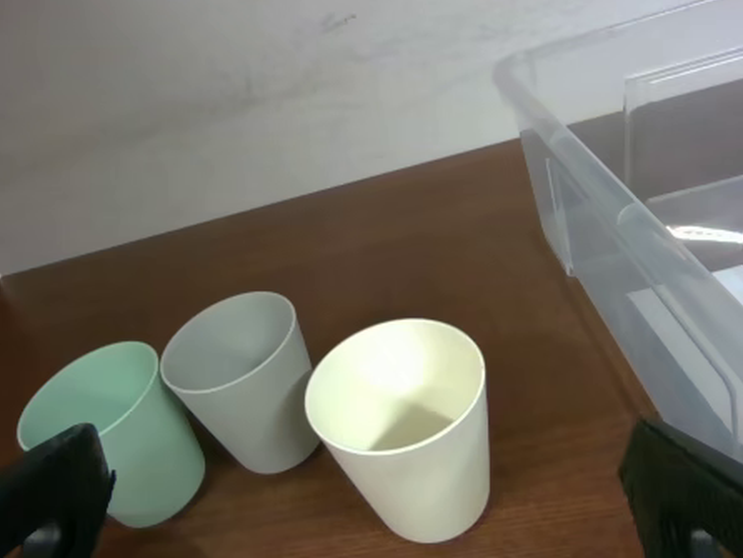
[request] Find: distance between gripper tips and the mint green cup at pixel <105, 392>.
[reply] About 0.284 meters
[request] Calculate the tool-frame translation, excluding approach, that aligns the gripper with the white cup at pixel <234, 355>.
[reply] 0.084 meters left, 0.126 meters down
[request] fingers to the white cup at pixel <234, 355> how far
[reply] About 0.252 meters
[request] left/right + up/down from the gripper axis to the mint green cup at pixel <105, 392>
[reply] 0.160 meters left, 0.143 meters down
